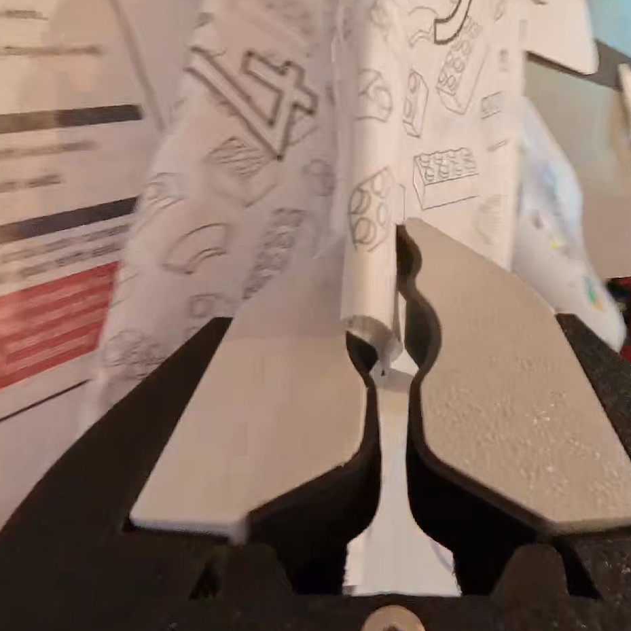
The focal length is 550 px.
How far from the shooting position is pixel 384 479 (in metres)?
0.22

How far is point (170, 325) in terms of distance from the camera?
0.16 m

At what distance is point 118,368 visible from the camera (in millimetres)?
149

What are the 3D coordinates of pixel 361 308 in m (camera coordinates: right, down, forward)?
(0.009, -0.002, 0.094)

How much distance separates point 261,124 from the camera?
0.575ft

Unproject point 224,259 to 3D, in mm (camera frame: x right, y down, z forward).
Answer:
(-25, -18, 165)

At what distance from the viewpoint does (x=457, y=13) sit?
5.40 inches

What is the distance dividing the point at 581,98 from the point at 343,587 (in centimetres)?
42.1

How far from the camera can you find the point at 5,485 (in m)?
0.14

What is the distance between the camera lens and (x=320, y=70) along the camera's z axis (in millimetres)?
186

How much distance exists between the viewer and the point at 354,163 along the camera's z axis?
9.8cm

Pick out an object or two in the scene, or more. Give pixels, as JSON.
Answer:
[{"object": "white paper bag", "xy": [407, 13]}]
